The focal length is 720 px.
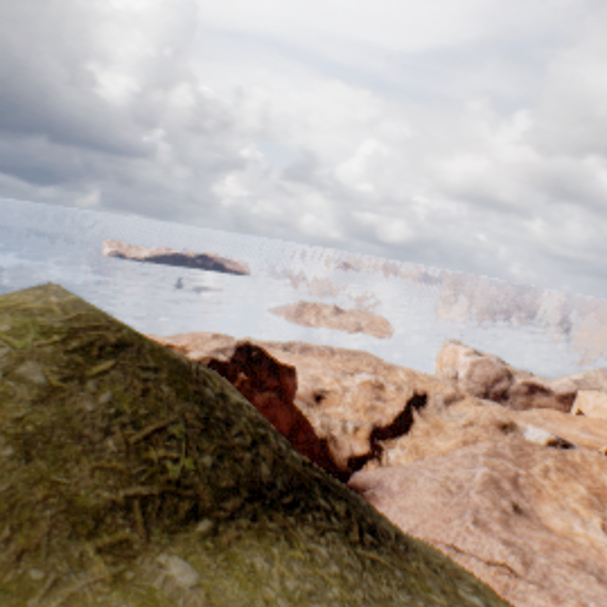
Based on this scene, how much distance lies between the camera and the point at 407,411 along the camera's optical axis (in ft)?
219

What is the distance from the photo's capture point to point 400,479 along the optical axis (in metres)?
51.1

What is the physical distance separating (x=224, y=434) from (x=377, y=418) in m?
38.4

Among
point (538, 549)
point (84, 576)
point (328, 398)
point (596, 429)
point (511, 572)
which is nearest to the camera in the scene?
point (84, 576)

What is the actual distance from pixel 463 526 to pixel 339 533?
17024 millimetres

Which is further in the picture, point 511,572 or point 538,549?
point 538,549

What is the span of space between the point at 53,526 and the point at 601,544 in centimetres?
3467

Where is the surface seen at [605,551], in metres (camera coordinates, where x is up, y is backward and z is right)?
(-12.93, -39.30, 16.09)

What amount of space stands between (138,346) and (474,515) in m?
24.2

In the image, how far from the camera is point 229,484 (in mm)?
23480

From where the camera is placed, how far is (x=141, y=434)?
22.7m

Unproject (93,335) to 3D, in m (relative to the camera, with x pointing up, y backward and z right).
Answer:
(-0.97, -25.37, -6.95)

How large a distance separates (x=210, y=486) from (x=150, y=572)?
13.8 ft

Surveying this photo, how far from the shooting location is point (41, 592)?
1696 centimetres

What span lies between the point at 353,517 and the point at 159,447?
8.47m

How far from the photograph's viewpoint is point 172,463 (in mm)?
22623

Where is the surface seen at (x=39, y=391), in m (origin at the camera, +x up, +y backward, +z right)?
(-2.44, -22.22, -7.54)

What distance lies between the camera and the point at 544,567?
117ft

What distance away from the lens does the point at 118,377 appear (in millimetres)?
24165

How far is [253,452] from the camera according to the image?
84.9ft

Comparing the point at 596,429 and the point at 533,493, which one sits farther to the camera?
the point at 596,429

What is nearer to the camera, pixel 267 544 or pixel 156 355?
pixel 267 544

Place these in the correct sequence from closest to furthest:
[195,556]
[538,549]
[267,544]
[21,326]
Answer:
[195,556] → [267,544] → [21,326] → [538,549]
